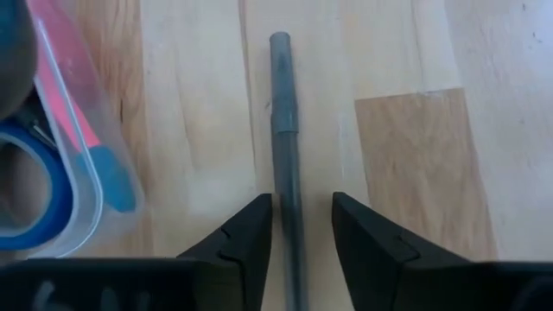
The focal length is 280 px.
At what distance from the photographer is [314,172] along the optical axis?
0.327 ft

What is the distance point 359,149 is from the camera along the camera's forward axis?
0.102 meters

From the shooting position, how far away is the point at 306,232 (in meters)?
0.095

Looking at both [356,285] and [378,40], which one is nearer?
[356,285]

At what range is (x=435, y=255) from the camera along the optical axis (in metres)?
0.060

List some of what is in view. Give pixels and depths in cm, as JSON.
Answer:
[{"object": "grey pen", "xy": [283, 130], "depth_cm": 9.7}]

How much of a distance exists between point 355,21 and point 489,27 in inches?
2.02

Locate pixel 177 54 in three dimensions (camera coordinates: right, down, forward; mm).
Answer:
(-39, -40, 106)

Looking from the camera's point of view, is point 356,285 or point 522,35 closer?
point 356,285

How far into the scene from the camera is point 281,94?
0.099 meters

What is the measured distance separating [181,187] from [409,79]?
0.303ft

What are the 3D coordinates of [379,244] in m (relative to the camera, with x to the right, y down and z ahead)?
(0.024, 0.020, 0.066)

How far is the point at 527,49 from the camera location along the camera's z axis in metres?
0.105

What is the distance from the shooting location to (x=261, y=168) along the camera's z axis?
0.321ft

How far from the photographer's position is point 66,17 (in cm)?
10.5

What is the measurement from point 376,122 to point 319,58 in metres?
0.032

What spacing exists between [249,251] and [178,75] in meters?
0.074
